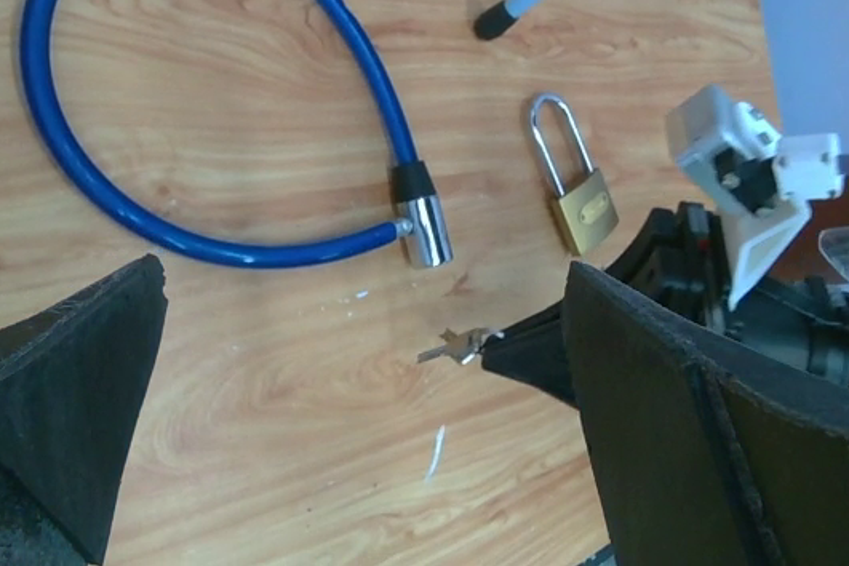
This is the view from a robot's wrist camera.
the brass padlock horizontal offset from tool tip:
154 mm right
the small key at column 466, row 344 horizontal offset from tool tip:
56 mm right
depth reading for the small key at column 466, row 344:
388 mm
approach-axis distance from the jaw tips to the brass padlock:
220 mm
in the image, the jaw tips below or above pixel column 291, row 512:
above
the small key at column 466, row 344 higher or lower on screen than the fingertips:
lower
